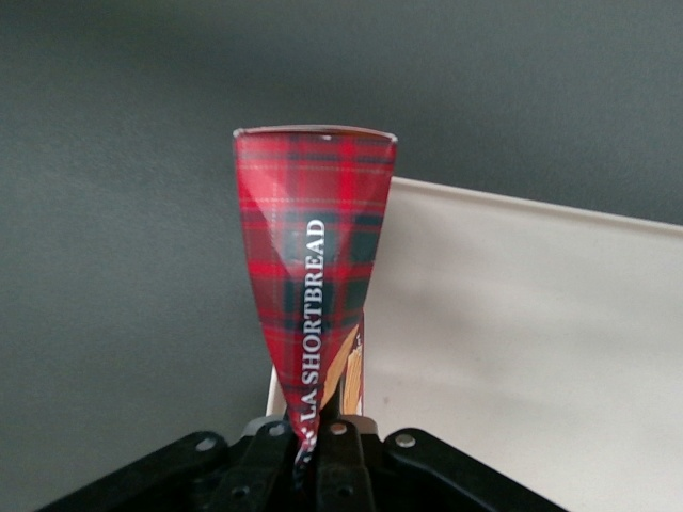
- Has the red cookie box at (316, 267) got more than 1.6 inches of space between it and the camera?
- Yes
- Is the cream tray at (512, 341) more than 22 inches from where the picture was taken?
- No
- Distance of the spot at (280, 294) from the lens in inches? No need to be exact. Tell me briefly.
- Estimated at 4 inches.
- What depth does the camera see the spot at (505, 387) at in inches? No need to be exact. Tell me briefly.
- Estimated at 10 inches.
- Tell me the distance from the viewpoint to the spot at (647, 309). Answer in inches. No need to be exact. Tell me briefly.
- Roughly 10 inches.
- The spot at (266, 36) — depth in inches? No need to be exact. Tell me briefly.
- 9 inches from the camera.
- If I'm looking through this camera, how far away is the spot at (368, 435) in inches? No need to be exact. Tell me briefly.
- Somewhere near 5 inches.
